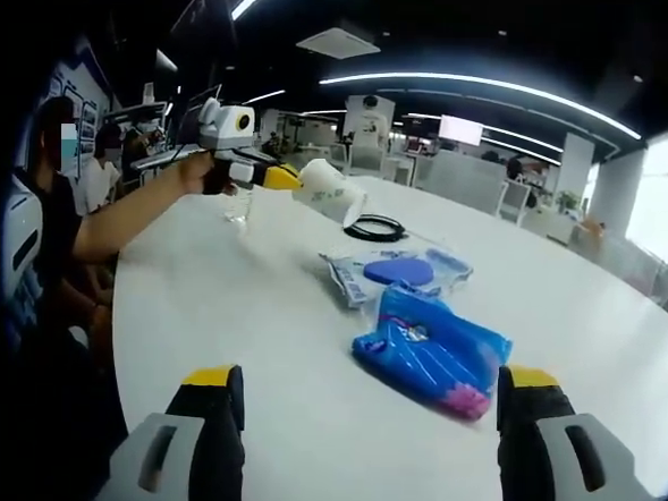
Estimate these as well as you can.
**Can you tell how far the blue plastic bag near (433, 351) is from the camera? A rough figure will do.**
The camera sees the blue plastic bag near (433, 351) at a depth of 0.18 meters.

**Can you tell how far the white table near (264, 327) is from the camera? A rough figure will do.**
The camera sees the white table near (264, 327) at a depth of 0.24 meters.

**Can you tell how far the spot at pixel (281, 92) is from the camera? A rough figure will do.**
The camera sees the spot at pixel (281, 92) at a depth of 4.79 meters.

